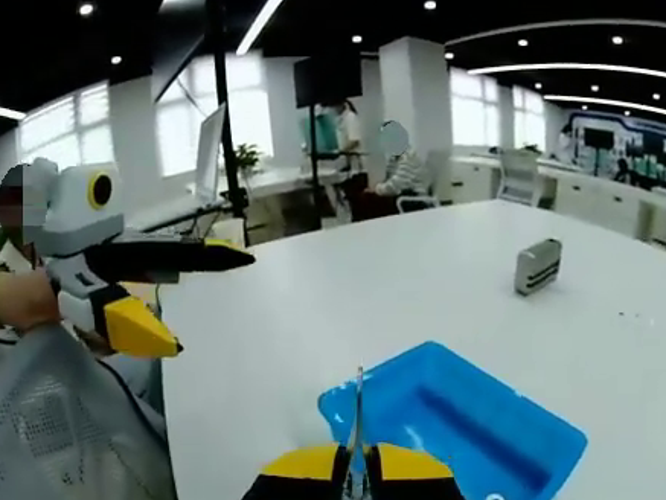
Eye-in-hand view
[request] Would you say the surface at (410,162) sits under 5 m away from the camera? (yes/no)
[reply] Yes
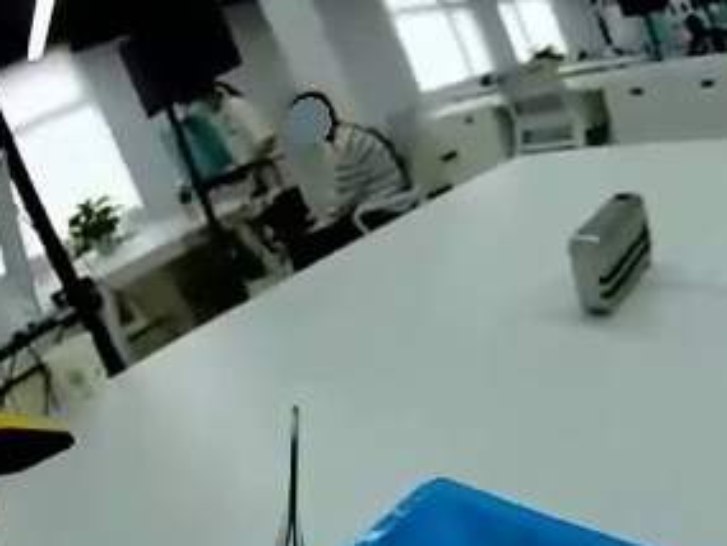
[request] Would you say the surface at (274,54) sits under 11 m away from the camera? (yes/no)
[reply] Yes
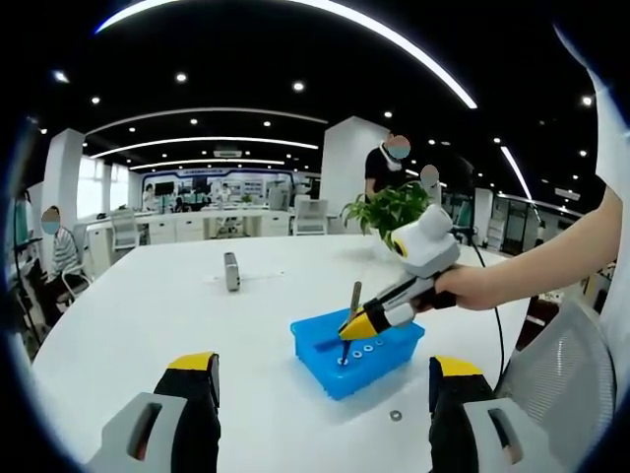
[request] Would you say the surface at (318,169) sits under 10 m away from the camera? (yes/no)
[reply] Yes
